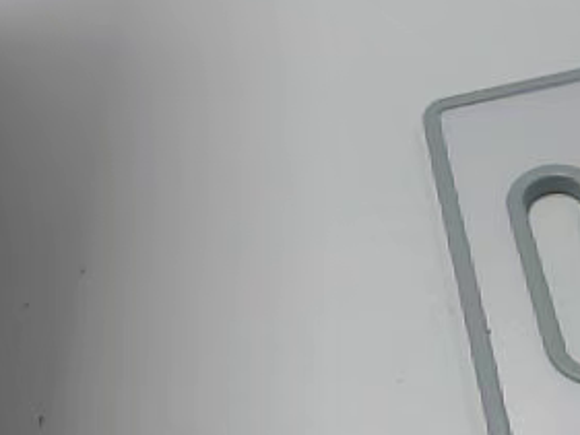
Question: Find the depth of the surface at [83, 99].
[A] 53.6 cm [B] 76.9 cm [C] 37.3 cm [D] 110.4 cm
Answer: A

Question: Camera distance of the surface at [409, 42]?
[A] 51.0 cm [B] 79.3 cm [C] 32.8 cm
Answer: A

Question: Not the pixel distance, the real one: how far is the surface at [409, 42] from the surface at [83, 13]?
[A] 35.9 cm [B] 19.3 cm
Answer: B

